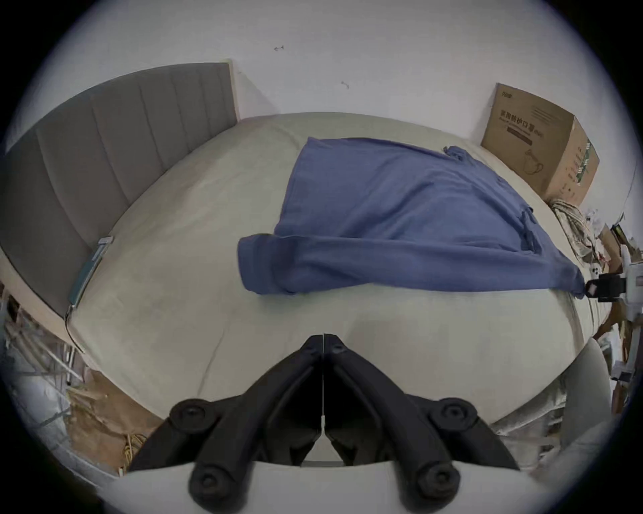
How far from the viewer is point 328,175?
0.308 m

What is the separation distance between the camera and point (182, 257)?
0.642 ft

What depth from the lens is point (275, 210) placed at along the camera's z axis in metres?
0.248

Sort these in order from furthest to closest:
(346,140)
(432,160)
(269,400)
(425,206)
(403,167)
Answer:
(346,140), (432,160), (403,167), (425,206), (269,400)

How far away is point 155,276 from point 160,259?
0.098 feet

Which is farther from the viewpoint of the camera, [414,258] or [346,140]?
[346,140]

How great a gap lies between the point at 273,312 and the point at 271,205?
0.158 metres

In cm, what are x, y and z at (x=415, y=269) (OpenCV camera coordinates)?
(9.5, 1.1, 17.9)

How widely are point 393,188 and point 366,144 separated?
0.739 feet

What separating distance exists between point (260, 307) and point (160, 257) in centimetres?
16.9

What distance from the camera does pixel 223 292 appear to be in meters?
0.169

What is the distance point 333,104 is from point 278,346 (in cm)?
108.6

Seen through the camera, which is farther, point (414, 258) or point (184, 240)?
point (184, 240)

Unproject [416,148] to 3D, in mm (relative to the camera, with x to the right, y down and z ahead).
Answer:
(255, -297, 419)

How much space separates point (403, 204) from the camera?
0.255m

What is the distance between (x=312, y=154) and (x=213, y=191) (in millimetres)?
221

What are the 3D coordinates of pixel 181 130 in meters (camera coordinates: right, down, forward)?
(-0.462, -0.420, 0.418)

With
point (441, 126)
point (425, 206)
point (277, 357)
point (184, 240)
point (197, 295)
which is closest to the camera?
point (277, 357)

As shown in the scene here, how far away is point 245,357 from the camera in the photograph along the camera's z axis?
0.433 ft

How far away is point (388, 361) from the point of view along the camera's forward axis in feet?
0.438

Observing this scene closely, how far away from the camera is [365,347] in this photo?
0.464ft

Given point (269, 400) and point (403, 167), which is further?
point (403, 167)

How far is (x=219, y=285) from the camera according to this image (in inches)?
6.85
